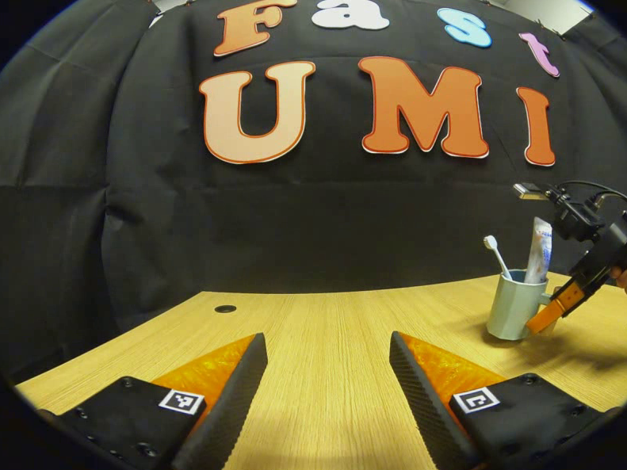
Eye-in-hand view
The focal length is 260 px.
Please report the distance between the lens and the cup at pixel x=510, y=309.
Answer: about 0.282 meters
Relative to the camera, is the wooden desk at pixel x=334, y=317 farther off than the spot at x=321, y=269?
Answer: no
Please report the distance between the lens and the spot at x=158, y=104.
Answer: about 0.530 meters
